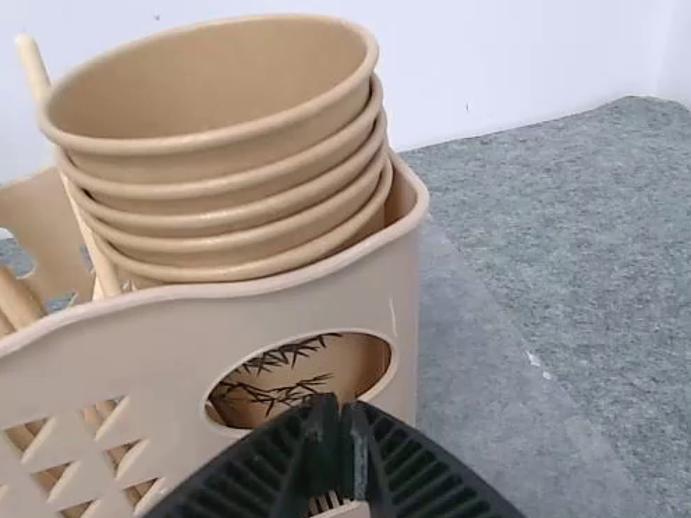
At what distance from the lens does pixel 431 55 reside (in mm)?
499

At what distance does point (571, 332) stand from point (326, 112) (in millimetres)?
249

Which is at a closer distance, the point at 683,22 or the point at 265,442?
the point at 265,442

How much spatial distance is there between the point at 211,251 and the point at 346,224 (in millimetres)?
31

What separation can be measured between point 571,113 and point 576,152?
0.096 metres

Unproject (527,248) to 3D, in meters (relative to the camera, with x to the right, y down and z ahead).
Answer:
(0.117, -0.007, 0.398)

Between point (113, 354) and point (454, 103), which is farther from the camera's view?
point (454, 103)

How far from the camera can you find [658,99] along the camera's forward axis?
56.2cm

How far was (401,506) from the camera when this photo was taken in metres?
0.094

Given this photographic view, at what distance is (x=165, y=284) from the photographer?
148mm

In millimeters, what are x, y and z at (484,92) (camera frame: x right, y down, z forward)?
(118, -141, 533)

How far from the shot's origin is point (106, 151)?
4.92 inches

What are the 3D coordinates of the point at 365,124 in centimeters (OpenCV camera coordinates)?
(0.5, -3.0, 14.0)

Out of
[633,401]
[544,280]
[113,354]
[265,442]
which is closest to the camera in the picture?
[265,442]

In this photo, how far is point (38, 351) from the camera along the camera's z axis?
13.2 centimetres

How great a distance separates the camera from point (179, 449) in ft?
0.531

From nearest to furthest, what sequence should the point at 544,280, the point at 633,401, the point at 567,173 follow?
the point at 633,401
the point at 544,280
the point at 567,173

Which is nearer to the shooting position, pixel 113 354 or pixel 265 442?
pixel 265 442

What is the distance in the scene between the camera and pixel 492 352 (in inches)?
12.89

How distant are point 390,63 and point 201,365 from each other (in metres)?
0.392

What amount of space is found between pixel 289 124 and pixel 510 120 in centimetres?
47.1

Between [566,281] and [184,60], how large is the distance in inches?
10.62

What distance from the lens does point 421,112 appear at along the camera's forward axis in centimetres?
52.3
